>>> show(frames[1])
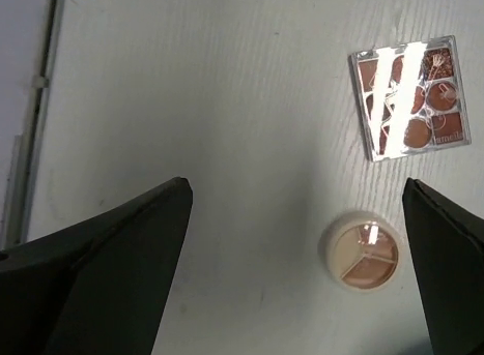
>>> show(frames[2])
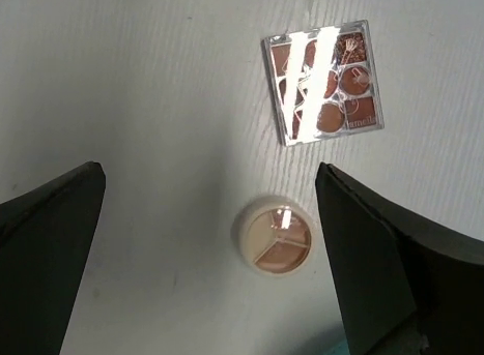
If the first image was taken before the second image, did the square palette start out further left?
no

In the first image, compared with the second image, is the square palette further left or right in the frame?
right

